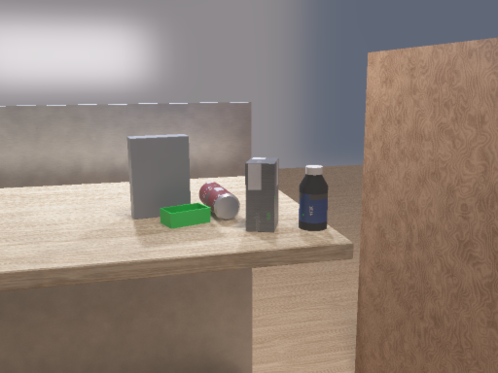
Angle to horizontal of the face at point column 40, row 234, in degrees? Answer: 0
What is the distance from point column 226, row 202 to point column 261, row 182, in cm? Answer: 11.2
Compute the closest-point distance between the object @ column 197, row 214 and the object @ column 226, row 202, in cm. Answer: 0.7
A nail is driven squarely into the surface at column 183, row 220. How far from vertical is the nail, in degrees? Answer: 90
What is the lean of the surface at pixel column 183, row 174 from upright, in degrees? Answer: 0
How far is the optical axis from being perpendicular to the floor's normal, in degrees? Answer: 12
